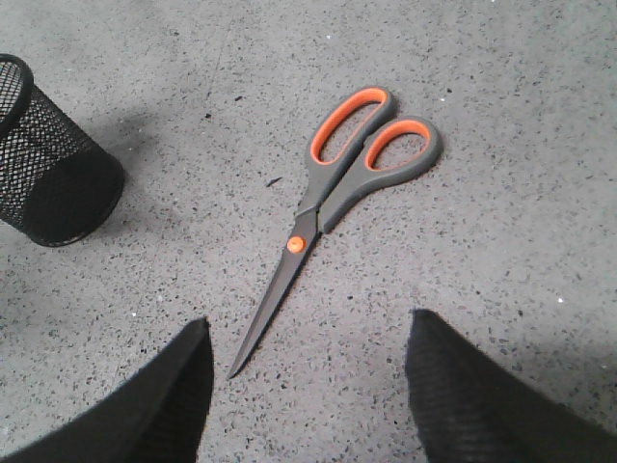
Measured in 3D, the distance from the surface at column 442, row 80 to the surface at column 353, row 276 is 14.9 centimetres.
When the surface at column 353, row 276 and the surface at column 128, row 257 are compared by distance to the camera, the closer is the surface at column 353, row 276.
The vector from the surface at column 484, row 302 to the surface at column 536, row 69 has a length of 15.8 centimetres.
